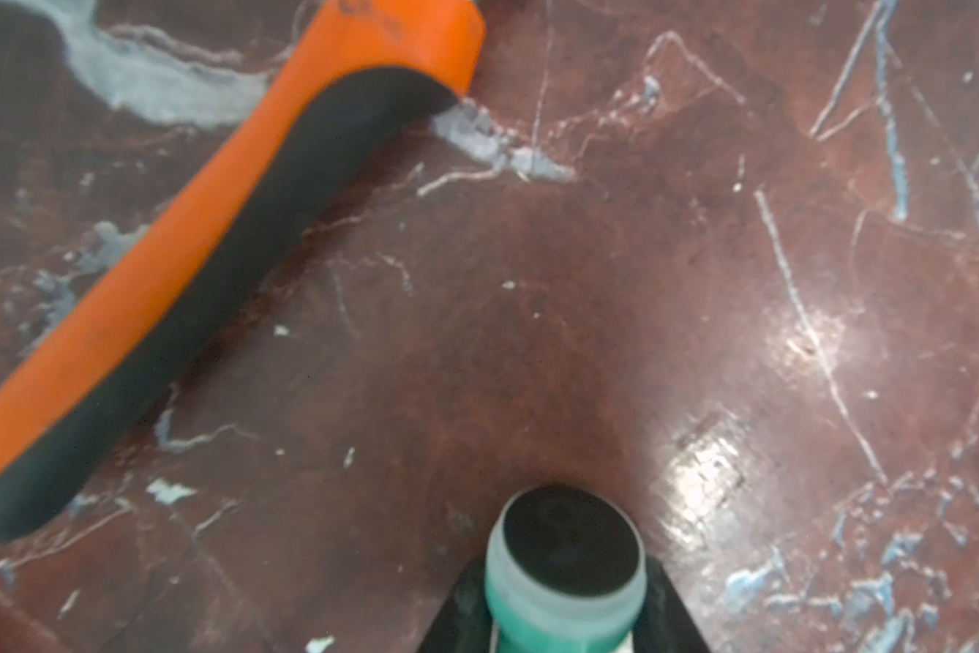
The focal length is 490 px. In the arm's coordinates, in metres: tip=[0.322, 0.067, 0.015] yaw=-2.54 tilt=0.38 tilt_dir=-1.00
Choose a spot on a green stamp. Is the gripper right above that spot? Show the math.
Green stamp: at (557, 600)
Going straight down, the gripper lands at: (563, 582)
Offset right in the image ≈ -0.001 m
Offset up in the image ≈ 0.011 m (measured in the arm's xy plane; from this camera angle, the point appears below the landing spot)
Image right, in the arm's axes = (cos(yaw), sin(yaw)) = (cos(-2.54), sin(-2.54)) = (-0.824, -0.566)
Image up, in the arm's axes = (-sin(yaw), cos(yaw)) = (0.566, -0.824)
Move = offset right * image right + offset up * image up = -0.001 * (-0.824, -0.566) + 0.011 * (0.566, -0.824) = (0.007, -0.008) m
Goal = tip + move = (0.322, 0.067) + (0.007, -0.008) = (0.329, 0.059) m
Distance to move = sqrt(0.007^2 + (-0.008)^2) = 0.011 m
Lined up (within 0.02 m)? 0.011 < 0.02, so yes
